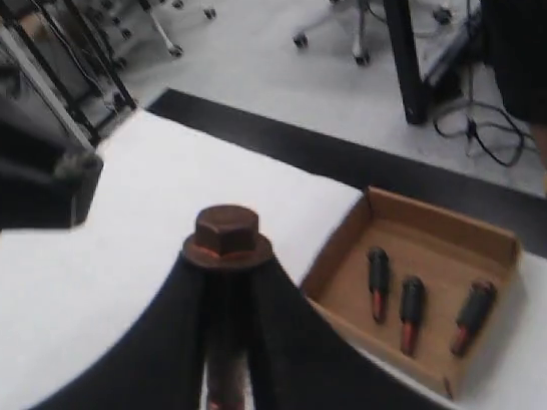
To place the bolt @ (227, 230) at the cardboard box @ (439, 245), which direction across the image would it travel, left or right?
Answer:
right
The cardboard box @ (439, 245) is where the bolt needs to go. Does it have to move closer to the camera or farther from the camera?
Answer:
farther
